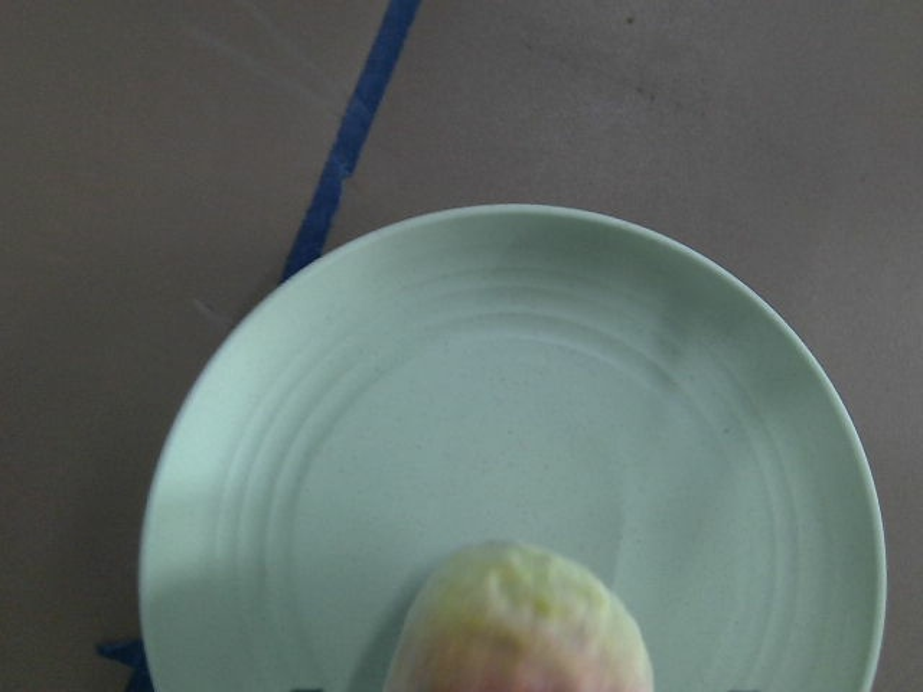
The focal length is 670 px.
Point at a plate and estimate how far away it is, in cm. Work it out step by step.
Pixel: (545, 375)
Edges: (165, 448), (860, 448)
Size in pixels = 860 - 165 = 695 px
Actual size ≈ 22.0 cm
Depth = focal length × actual size / size in pixels = 670 × 22.0 / 695 = 21.2 cm
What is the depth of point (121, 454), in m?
0.235
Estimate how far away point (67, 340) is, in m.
0.235
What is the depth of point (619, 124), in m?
0.242
